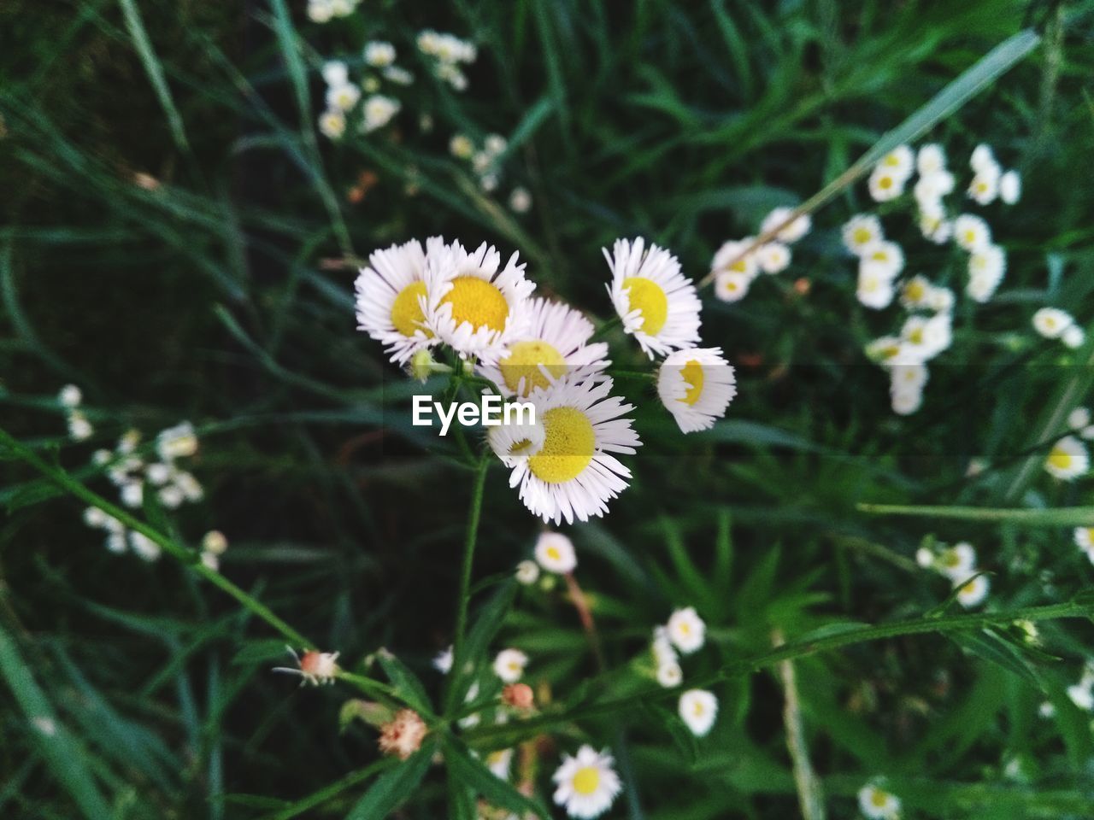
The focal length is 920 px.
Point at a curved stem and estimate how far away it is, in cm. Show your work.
Position in the image: (467, 570)
Edge pixels: (449, 699), (485, 453)
Span in pixels = √((485 - 449)² + (699 - 453)²) = 249 px
Actual span ≈ 2.7 cm
Depth = focal length · actual span / span in pixels = 920 · 2.7 / 249 = 10.0 cm
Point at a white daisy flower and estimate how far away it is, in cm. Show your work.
Position in the image: (577, 452)
Edge pixels: (555, 522), (605, 378)
Span in pixels = √((605 - 555)² + (522 - 378)²) = 152 px
Actual span ≈ 1.6 cm
Depth = focal length · actual span / span in pixels = 920 · 1.6 / 152 = 9.7 cm
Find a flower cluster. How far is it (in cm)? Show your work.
Position in the image: (546, 358)
Edge pixels: (359, 279), (710, 424)
Span in pixels = √((710 - 359)² + (424 - 279)²) = 380 px
Actual span ≈ 4.0 cm
Depth = focal length · actual span / span in pixels = 920 · 4.0 / 380 = 9.7 cm
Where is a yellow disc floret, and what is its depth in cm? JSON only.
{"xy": [563, 446], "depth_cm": 9.7}
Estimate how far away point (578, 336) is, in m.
0.100
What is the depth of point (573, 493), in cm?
9.7
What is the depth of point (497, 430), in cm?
9.3
